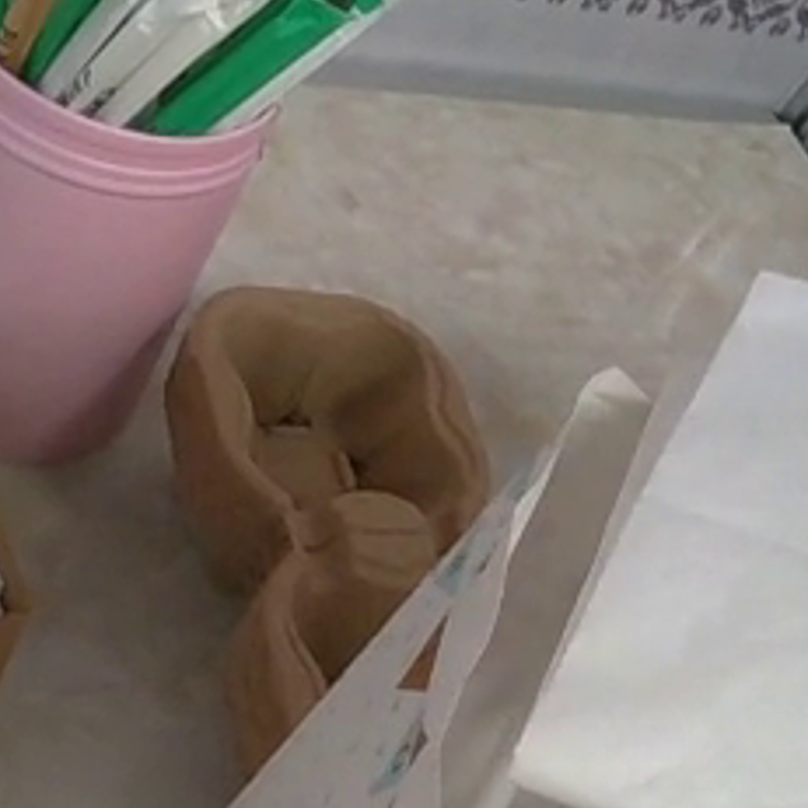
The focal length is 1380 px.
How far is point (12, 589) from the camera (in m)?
0.412
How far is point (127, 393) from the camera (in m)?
0.501
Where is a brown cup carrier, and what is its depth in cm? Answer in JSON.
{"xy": [379, 438], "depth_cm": 50.7}
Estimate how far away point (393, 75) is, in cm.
77.1
